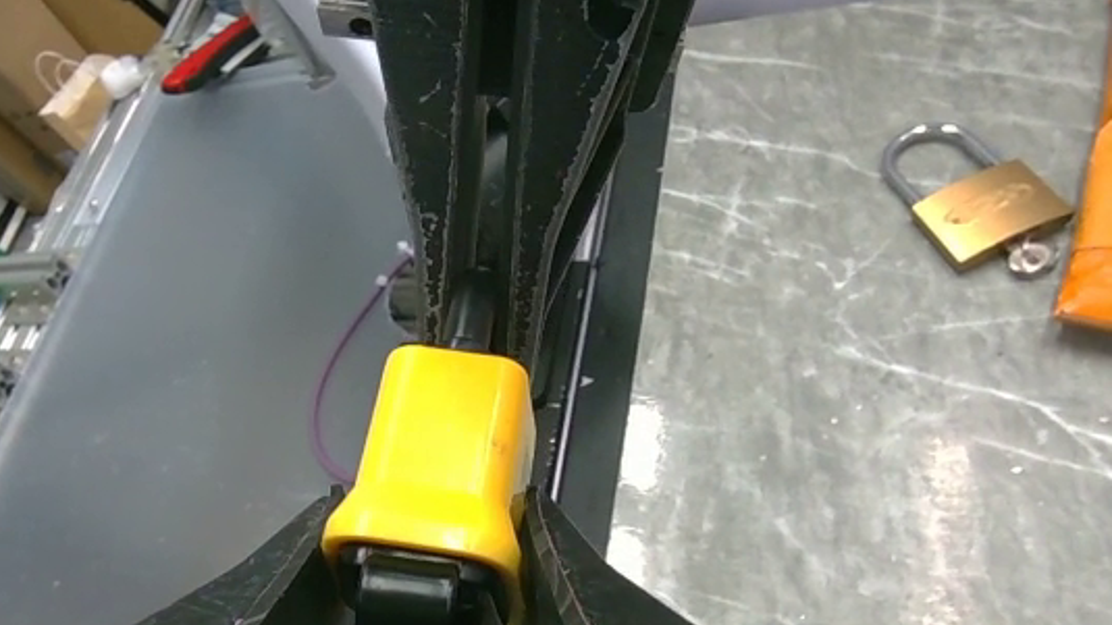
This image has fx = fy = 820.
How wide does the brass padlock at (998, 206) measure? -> 6.1 cm, roughly.
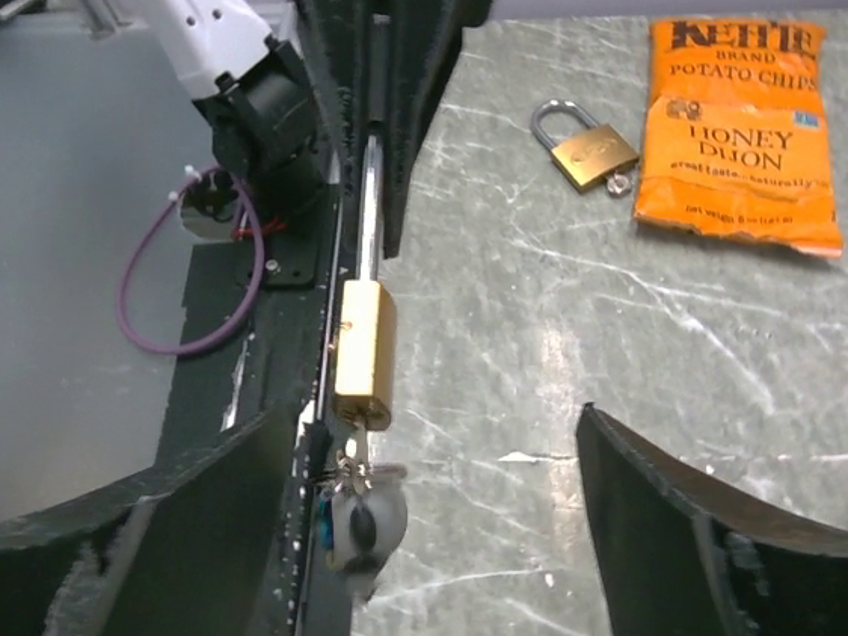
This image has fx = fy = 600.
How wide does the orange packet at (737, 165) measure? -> 16.0 cm, roughly.
